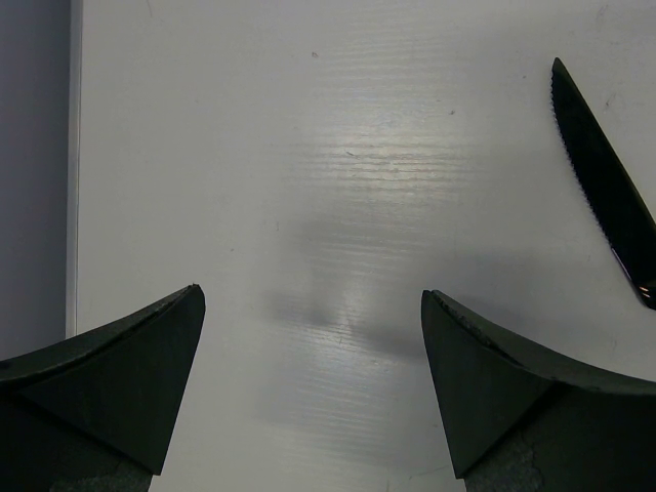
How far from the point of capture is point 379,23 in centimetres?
20.0

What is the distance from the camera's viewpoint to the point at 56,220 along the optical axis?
0.274m

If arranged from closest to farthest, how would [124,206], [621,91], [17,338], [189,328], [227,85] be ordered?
[189,328], [621,91], [227,85], [124,206], [17,338]

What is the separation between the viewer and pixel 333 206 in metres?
0.212

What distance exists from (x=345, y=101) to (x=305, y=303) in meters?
0.109

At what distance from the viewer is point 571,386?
62 millimetres

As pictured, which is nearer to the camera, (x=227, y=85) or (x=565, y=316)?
(x=565, y=316)

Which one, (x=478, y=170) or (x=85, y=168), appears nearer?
(x=478, y=170)

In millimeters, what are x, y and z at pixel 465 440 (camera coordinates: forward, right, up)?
(103, 36, -49)

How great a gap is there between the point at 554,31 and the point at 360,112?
0.095m

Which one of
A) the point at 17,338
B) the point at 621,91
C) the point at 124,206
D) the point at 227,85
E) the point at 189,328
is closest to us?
the point at 189,328

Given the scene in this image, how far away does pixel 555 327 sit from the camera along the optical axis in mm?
188

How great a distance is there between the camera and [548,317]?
0.188 meters

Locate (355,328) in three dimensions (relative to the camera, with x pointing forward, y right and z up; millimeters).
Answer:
(212, 15, -42)

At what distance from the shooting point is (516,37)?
185 millimetres

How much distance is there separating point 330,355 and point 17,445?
16.4 centimetres

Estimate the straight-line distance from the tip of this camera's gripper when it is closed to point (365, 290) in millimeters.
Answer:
66

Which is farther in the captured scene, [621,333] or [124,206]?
[124,206]

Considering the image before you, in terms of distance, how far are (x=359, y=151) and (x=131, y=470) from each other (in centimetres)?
16.5

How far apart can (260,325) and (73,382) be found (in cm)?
15.2

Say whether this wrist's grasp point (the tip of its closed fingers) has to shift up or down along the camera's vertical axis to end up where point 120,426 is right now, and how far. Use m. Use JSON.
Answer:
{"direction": "down", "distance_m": 0.024}

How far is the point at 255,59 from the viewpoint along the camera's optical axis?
0.218 meters

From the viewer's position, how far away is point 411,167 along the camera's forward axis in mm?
201

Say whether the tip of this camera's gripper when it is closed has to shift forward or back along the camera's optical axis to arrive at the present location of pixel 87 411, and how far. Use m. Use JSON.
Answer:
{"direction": "back", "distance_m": 0.070}

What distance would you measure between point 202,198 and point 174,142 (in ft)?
0.122

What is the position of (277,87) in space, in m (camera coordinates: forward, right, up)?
(0.216, -0.027, 0.087)

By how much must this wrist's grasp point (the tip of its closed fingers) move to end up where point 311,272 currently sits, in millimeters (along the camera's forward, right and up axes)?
(67, -2, 5)
